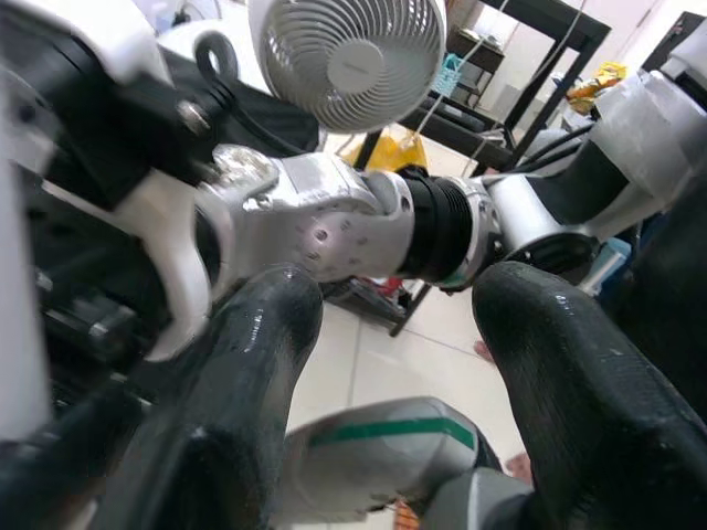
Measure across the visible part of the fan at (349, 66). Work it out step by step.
Real size ≈ 26.0 cm
Edges: (261, 66), (439, 66)
Size in pixels = 439 - 261 = 178 px
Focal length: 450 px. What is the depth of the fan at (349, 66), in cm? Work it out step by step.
Distance = focal length · real size / size in pixels = 450 · 26.0 / 178 = 65.7 cm
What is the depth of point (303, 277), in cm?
9.7
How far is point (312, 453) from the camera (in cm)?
42.6
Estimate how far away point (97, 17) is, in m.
0.092
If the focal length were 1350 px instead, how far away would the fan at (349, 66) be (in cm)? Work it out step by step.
Distance = focal length · real size / size in pixels = 1350 · 26.0 / 178 = 197.2 cm
